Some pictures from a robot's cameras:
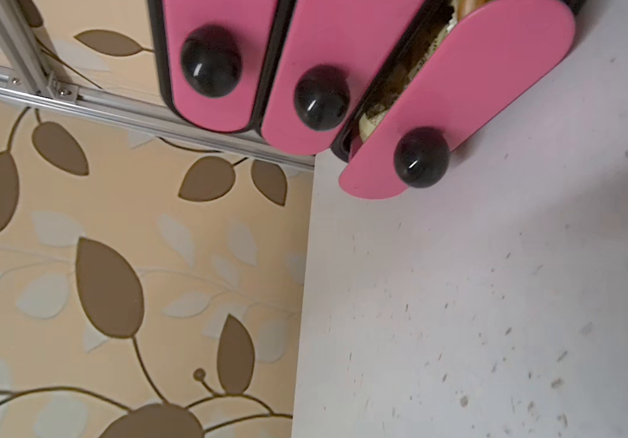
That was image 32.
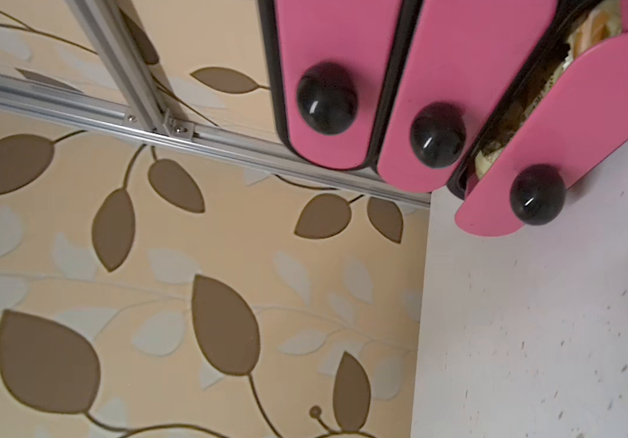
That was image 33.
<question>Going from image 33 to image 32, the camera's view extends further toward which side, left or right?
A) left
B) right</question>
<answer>B</answer>
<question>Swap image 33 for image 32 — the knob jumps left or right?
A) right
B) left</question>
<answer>B</answer>
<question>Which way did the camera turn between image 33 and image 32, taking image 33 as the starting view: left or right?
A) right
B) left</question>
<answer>A</answer>
